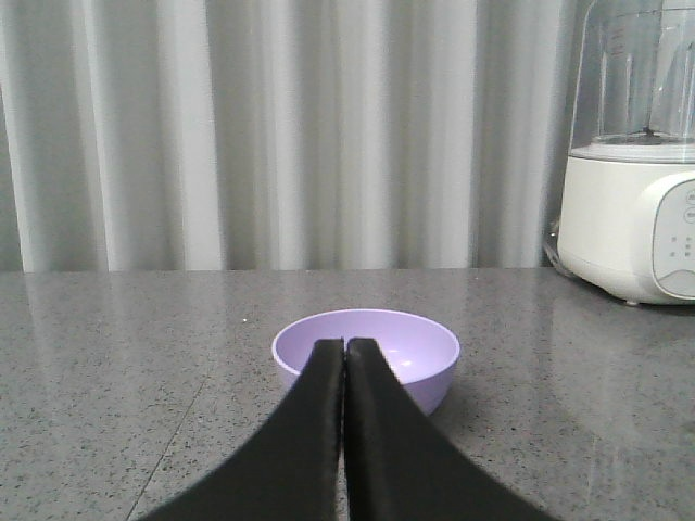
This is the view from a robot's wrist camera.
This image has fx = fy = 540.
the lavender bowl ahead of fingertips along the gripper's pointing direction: 26 cm
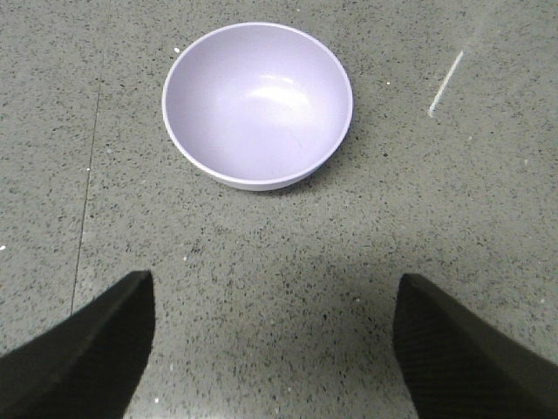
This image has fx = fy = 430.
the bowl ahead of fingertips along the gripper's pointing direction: 26 cm
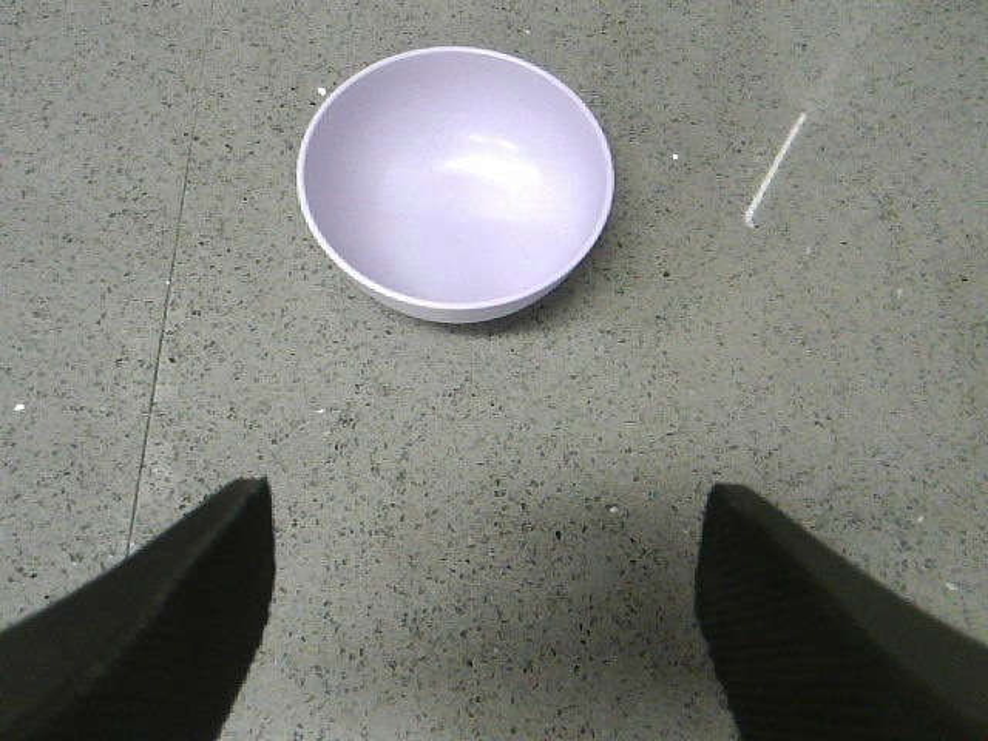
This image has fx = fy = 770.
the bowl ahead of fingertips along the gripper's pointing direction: 28 cm
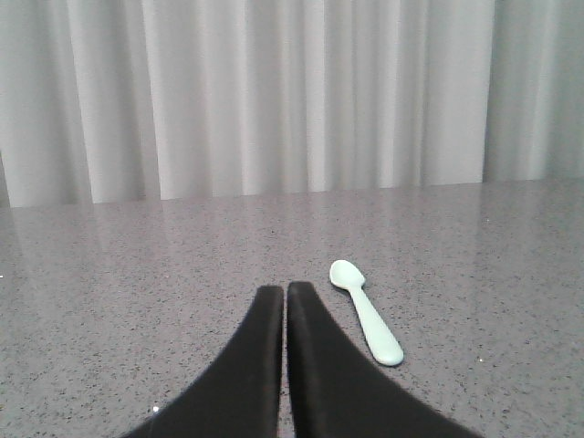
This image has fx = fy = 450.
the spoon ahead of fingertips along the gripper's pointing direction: 27 cm
